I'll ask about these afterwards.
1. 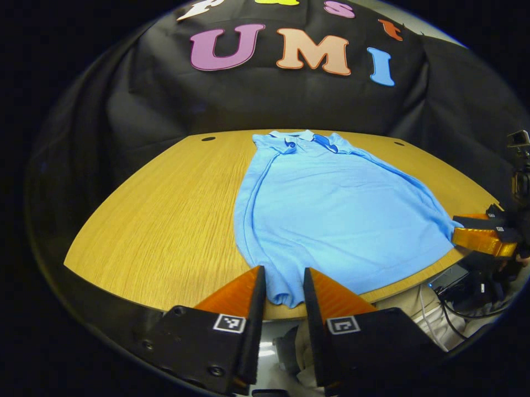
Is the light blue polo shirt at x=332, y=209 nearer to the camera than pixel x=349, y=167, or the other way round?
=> the light blue polo shirt at x=332, y=209
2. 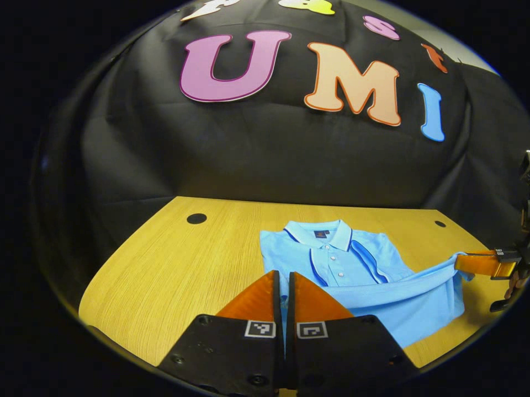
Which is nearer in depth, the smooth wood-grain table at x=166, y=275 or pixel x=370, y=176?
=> the smooth wood-grain table at x=166, y=275
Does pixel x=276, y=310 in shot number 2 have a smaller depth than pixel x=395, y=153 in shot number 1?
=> yes
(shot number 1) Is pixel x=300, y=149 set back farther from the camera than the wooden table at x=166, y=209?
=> yes
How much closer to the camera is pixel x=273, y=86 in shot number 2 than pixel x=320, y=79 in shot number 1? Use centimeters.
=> 18.6 centimetres
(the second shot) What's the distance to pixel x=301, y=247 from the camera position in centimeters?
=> 33.6 centimetres
